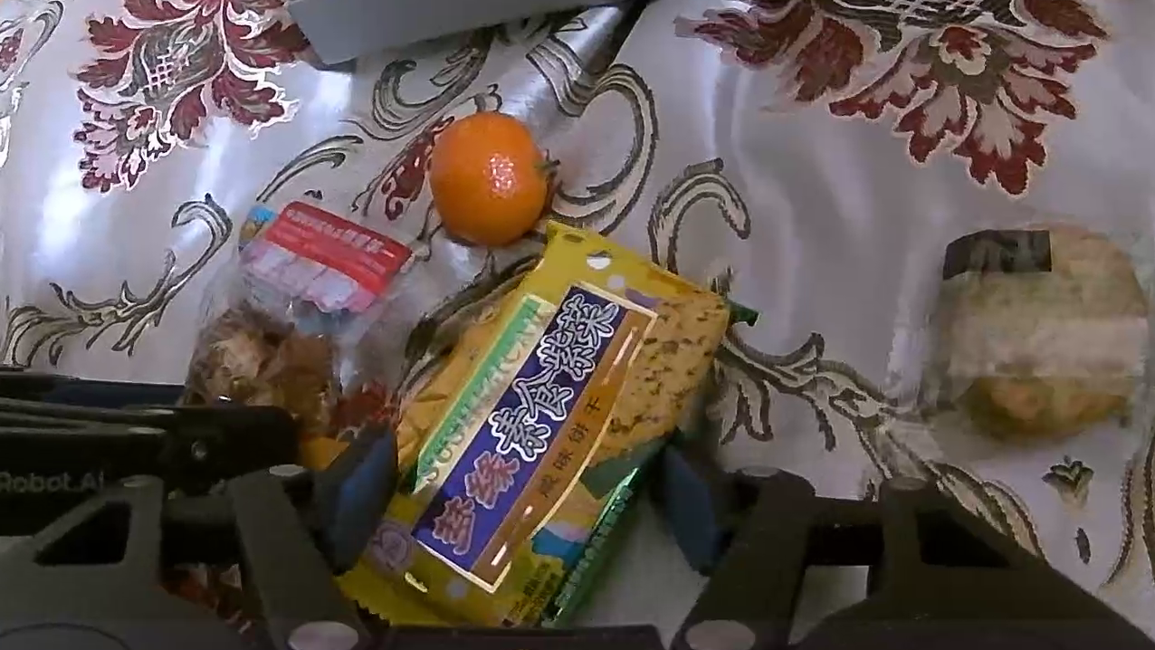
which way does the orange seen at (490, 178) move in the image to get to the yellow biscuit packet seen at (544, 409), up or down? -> Down
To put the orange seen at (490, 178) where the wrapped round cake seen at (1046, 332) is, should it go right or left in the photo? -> Right
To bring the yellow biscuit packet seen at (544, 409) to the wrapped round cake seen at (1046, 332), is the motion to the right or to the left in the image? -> Right
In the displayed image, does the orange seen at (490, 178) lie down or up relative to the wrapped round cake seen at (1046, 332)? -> Up
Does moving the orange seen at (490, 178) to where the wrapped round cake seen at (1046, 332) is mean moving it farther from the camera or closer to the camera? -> Closer
